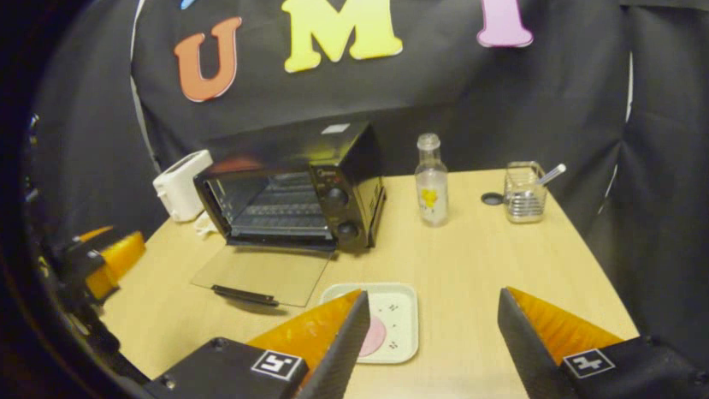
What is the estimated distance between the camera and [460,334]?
300 millimetres

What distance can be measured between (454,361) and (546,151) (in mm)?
712

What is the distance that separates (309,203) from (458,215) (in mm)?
324

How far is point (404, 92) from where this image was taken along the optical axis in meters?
0.680

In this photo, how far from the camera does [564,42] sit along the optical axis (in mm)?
466

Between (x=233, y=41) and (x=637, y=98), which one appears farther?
(x=233, y=41)

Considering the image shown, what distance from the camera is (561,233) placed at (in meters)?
0.399

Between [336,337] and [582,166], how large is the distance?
91.5cm

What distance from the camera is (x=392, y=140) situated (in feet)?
2.499

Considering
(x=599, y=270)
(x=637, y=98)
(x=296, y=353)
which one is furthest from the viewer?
(x=637, y=98)

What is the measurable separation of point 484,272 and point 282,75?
77.3 centimetres

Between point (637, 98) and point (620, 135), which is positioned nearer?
point (637, 98)

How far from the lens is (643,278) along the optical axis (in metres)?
0.444

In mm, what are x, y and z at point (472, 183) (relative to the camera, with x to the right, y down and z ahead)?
(296, -45, 645)

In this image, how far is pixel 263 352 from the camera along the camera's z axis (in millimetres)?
81

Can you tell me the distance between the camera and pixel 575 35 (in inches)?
17.32

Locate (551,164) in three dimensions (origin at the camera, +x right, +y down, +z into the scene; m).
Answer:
(0.589, -0.119, 0.670)

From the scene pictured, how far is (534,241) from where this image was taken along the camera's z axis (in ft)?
1.343

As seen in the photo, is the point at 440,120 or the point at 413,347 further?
the point at 440,120

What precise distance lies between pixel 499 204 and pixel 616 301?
0.350 meters

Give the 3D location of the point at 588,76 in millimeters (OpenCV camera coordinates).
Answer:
(638, -407, 488)

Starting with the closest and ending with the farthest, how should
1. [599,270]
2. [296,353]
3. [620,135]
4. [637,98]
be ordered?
[296,353]
[599,270]
[637,98]
[620,135]

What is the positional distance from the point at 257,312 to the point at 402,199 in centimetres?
43.0
